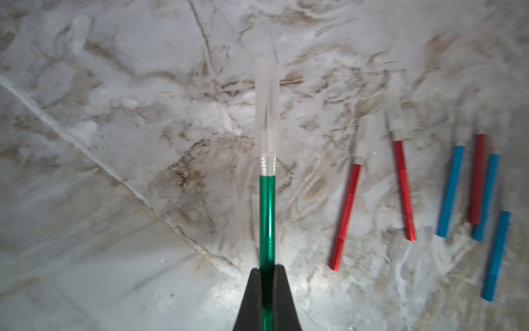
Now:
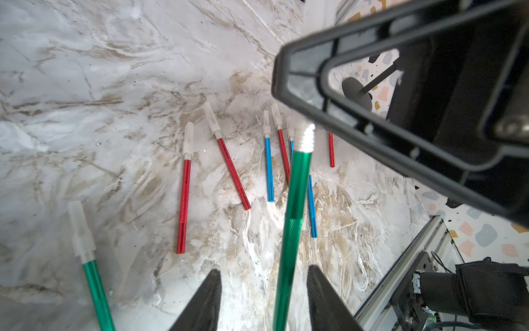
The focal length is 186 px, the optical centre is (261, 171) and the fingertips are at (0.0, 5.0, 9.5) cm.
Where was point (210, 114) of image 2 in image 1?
[394, 104]
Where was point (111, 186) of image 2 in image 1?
[284, 181]
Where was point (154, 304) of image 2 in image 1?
[303, 308]
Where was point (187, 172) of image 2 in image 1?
[355, 180]
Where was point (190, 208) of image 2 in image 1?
[348, 221]
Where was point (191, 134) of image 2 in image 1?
[368, 131]
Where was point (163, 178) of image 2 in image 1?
[328, 180]
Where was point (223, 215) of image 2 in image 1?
[379, 238]
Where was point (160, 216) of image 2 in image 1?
[319, 222]
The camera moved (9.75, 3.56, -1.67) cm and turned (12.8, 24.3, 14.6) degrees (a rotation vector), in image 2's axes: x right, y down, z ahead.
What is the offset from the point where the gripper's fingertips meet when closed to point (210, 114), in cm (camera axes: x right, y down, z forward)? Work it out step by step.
In image 1: (394, 104)
Lens distortion: small
Corrected for the turn = (394, 104) rotated by (-12.8, -24.3, -14.6) degrees = (283, 139)
Parallax in x = 283 − 210 = 73 px
Pixels from centre = 283 − 261 = 22 px
Depth = (focal length × move right − pixels from centre × move ahead) ÷ parallax = (186 × 9.75 − 22 × (-1.67)) ÷ 73 = (1813.5 − (-36.74)) ÷ 73 = 1850.24 ÷ 73 = 25.3 cm
Right of the camera ≈ -7.0 cm
Down from the camera ≈ -7.2 cm
From the fingertips = (right, down, depth) − fingertips = (-7.0, -7.2, 25.3) − (0.0, 5.0, 9.5) = (-7.0, -12.2, 15.8) cm
Between the fingers? no
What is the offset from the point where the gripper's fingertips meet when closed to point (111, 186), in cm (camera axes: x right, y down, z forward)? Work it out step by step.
In image 1: (284, 181)
Lens distortion: small
Corrected for the turn = (284, 181) rotated by (-12.8, -24.3, -14.6) degrees = (211, 229)
Parallax in x = 211 − 111 = 100 px
Pixels from centre = 211 − 261 = -50 px
Depth = (focal length × move right − pixels from centre × move ahead) ÷ parallax = (186 × 9.75 − (-50) × (-1.67)) ÷ 100 = (1813.5 − 83.5) ÷ 100 = 1730 ÷ 100 = 17.3 cm
Right of the camera = (x − centre x) × depth ÷ focal length = (111 − 261) × 17.3 ÷ 186 = -14.0 cm
Down from the camera = (y − centre y) × depth ÷ focal length = (186 − 171) × 17.3 ÷ 186 = 1.4 cm
From the fingertips = (right, down, depth) − fingertips = (-14.0, 1.4, 17.3) − (0.0, 5.0, 9.5) = (-14.0, -3.6, 7.8) cm
Between the fingers? no
